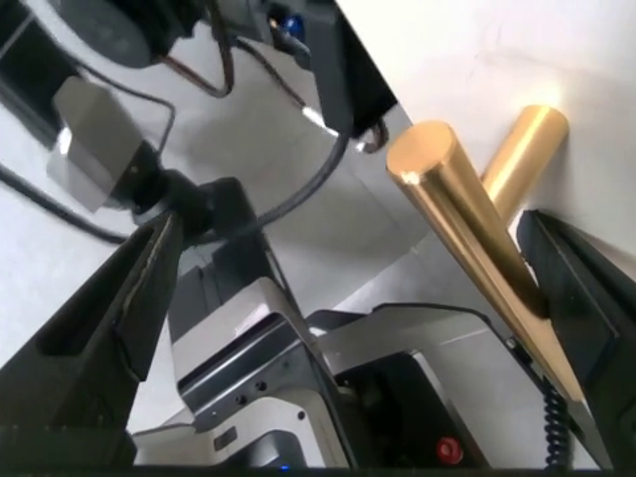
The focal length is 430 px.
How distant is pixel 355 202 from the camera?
0.771m

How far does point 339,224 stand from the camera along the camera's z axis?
2.632 feet

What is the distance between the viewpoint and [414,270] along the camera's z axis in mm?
896

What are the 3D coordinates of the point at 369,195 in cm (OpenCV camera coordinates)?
(9.0, -7.6, 76.7)

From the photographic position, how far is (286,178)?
27.99 inches

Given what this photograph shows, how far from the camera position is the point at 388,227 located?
83.0cm

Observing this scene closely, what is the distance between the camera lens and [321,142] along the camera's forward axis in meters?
0.689

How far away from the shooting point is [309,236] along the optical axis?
81.0cm

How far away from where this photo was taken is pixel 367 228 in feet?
2.696

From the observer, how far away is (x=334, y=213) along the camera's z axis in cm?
78.2
